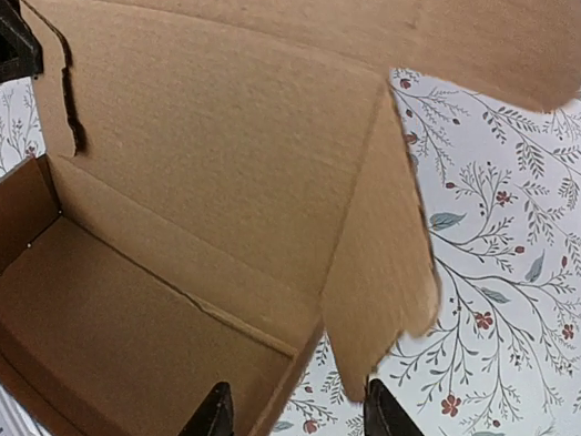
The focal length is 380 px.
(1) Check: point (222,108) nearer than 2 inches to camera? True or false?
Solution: false
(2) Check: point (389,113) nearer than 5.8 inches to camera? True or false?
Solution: true
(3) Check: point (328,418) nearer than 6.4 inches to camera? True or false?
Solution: false
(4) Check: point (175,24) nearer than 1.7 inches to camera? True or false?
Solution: false
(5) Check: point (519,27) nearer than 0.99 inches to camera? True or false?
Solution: false
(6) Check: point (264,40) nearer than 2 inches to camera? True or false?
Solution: false
